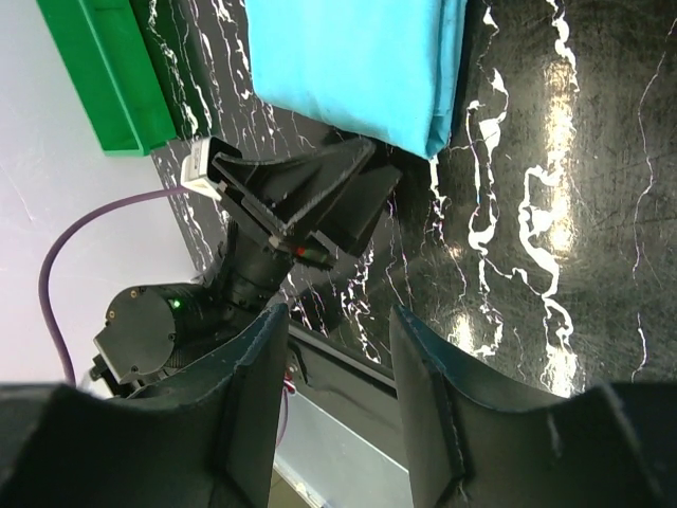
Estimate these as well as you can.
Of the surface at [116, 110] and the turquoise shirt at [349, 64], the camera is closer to the turquoise shirt at [349, 64].
